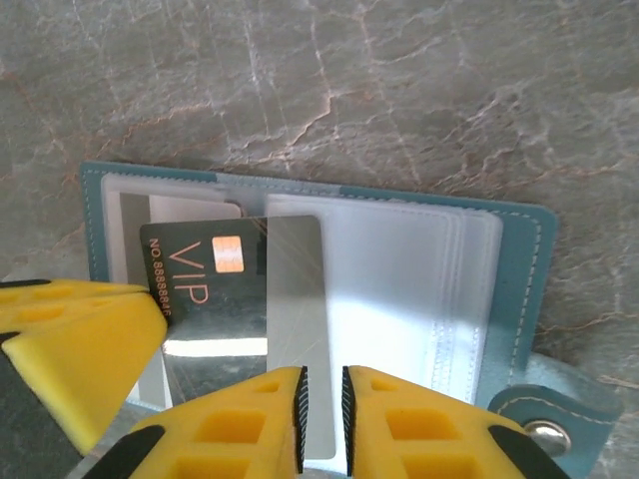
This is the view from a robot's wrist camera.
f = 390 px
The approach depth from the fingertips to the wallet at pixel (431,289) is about 2.3cm.
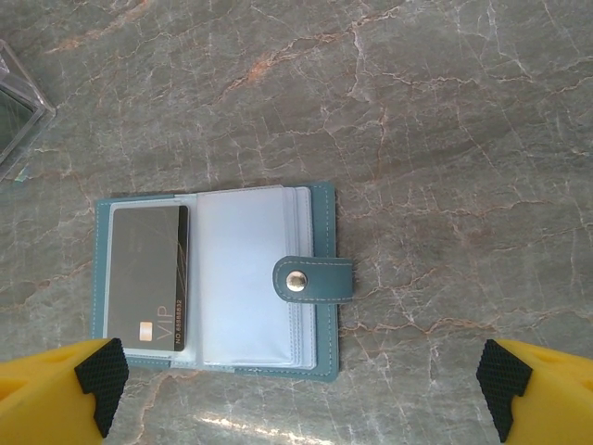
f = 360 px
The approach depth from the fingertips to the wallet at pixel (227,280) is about 9.9cm.
